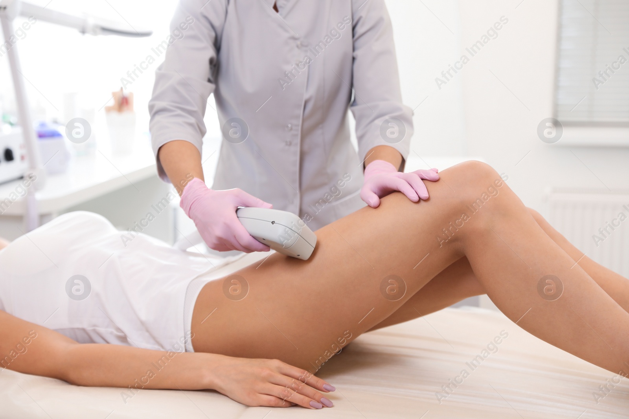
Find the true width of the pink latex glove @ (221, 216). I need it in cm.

~9.2 cm

